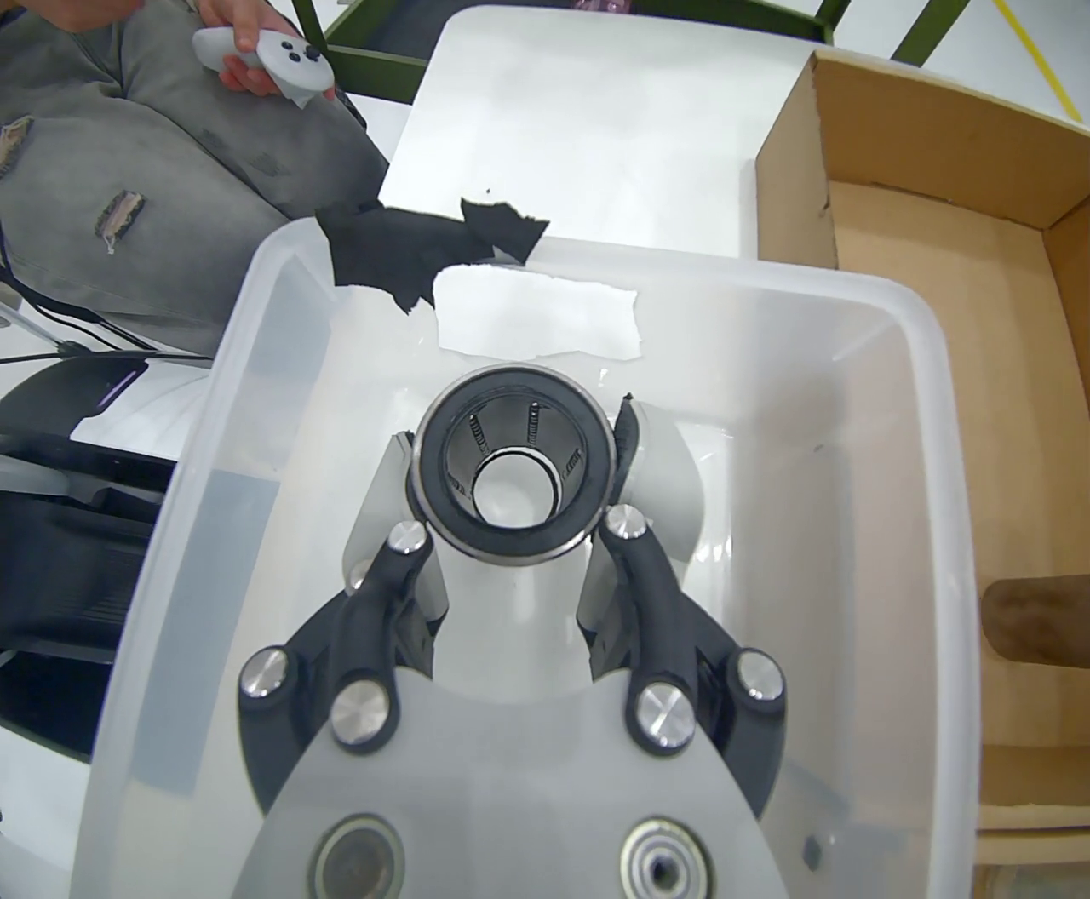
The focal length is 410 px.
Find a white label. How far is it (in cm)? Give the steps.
Location: (538, 312)
Edge pixels: (436, 312), (633, 313)
Apparent span = √((633 − 436)² + (313 − 312)²) = 197 px
Physical span ≈ 7.0 cm
Distance = focal length × physical span / apparent span = 410 × 7.0 / 197 = 14.6 cm
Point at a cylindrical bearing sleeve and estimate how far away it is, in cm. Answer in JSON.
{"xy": [443, 487], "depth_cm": 10.4}
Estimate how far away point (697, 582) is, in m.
0.182
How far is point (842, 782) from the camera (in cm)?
10.3
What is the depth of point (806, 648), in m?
0.129
